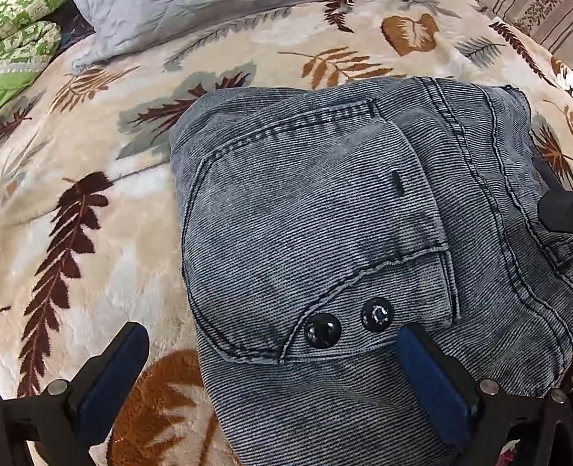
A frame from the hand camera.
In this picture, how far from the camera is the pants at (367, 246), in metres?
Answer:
0.111 m
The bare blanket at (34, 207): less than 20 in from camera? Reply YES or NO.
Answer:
YES
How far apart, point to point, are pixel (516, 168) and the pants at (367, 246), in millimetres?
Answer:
121 mm
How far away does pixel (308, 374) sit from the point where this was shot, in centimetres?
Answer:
10.3 cm
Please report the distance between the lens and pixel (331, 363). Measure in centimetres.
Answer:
10.4 cm
